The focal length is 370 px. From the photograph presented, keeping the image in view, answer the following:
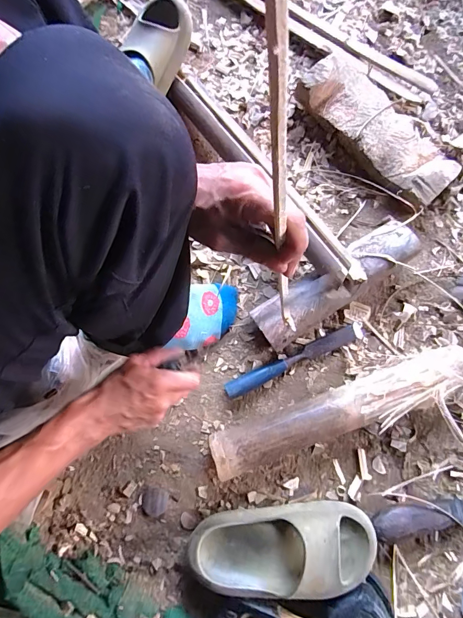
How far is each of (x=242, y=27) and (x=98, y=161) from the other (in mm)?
693

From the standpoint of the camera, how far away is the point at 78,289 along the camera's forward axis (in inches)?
8.75

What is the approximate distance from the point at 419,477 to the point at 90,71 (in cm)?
63.0

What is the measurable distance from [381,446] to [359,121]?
0.518 metres

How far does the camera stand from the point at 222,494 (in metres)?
0.559

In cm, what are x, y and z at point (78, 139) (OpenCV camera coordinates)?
(-6.8, -7.7, 16.5)

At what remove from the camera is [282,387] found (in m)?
0.578

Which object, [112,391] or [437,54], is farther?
[437,54]

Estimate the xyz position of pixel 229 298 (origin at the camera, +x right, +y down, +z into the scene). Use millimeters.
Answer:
(-2, -18, 600)

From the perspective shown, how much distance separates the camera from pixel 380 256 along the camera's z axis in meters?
0.531

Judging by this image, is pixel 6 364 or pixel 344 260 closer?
pixel 6 364

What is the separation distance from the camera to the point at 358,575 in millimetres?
494

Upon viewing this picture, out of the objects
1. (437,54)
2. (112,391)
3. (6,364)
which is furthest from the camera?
(437,54)

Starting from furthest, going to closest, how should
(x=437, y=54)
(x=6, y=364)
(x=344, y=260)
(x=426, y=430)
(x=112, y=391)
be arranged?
(x=437, y=54) > (x=426, y=430) > (x=344, y=260) > (x=112, y=391) > (x=6, y=364)

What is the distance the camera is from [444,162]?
1.846 feet

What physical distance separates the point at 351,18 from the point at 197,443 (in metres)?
0.815

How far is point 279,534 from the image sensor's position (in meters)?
0.519

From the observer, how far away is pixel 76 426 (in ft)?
1.306

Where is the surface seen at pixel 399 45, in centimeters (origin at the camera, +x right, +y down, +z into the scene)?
(31.7, -49.8, 65.1)

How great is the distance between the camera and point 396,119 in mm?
583

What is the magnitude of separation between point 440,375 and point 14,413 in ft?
1.855

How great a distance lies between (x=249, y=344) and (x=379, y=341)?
20.8cm

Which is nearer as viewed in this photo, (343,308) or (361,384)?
(361,384)
